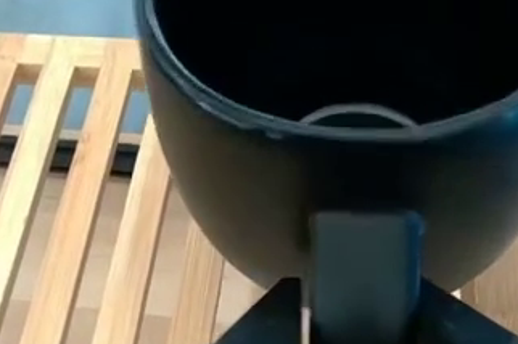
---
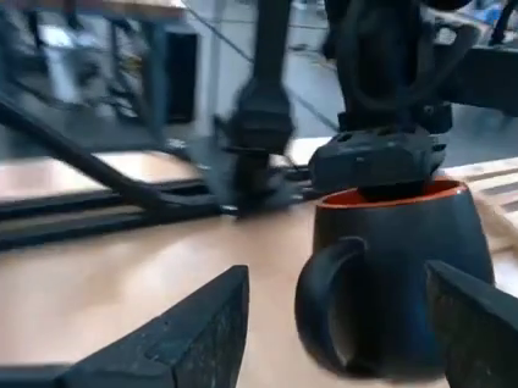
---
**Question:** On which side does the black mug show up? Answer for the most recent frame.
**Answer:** right

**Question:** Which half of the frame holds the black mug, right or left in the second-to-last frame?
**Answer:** right

